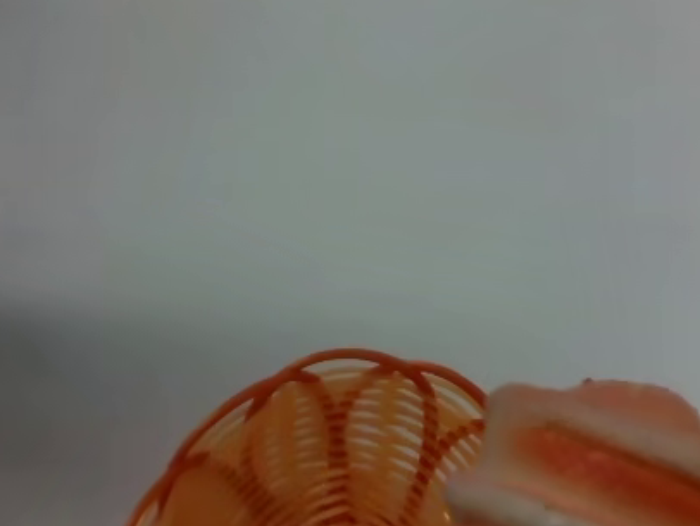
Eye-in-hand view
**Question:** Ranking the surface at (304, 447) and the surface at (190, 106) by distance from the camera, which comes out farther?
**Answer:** the surface at (190, 106)

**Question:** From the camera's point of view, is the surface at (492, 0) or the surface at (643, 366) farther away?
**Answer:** the surface at (492, 0)

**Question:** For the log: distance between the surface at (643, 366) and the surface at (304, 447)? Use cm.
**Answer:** around 12.3 cm

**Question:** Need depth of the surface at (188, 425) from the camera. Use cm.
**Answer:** around 30.1 cm

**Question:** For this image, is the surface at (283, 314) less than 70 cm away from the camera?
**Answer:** yes

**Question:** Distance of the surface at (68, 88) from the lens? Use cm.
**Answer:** around 34.3 cm

